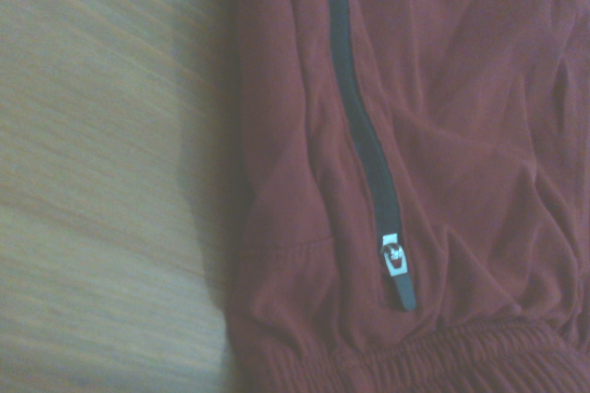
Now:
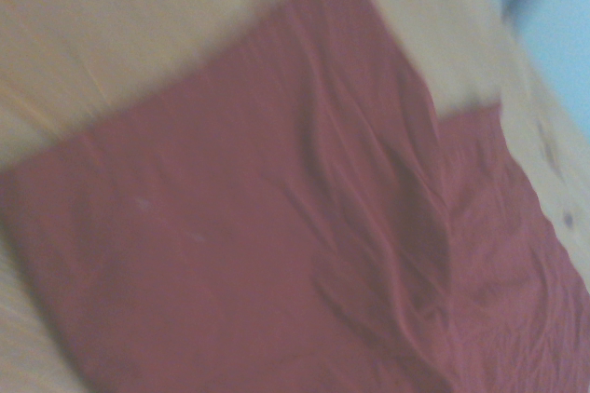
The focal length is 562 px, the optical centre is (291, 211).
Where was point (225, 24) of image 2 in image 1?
out of view
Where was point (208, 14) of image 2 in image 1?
out of view
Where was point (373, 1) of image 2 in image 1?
out of view
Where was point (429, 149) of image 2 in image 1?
out of view
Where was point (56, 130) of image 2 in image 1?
out of view
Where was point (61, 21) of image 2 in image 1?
out of view
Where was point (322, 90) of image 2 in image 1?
out of view
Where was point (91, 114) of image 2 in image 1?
out of view
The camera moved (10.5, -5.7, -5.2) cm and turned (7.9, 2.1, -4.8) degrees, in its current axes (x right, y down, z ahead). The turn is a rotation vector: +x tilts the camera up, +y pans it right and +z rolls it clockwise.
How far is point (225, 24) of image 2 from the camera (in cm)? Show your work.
Same point in image 1: out of view, so can't triangulate
Depth by eye ≈ 33.4 cm
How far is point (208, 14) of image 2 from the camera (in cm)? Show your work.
Same point in image 1: out of view, so can't triangulate
Depth by eye ≈ 32.9 cm
